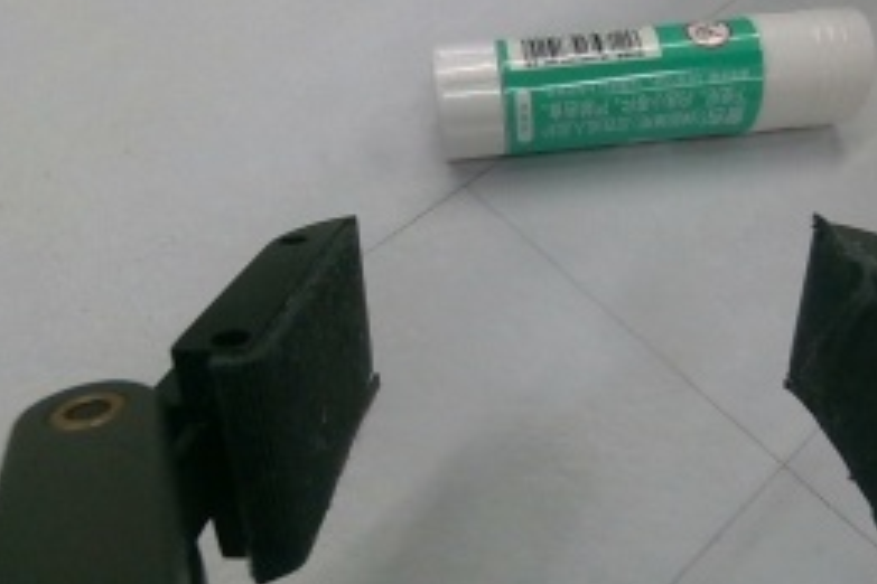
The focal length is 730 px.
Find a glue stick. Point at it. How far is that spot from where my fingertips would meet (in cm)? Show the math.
Where the fingertips would meet: at (566, 311), depth ≈ 10.8 cm
Glue stick: at (754, 72), depth ≈ 15.6 cm
Ahead = object depth - fingertip depth = 15.6 - 10.8 = 4.8 cm
Right of the fingertips ≈ 4.3 cm
Down from the fingertips ≈ -5.4 cm
Total distance = √(ahead² + right² + down²) = √(4.8² + 4.3² + (-5.4)²) = 8.4 cm
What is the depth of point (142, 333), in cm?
15.0
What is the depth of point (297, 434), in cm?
8.5
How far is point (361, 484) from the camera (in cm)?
13.5
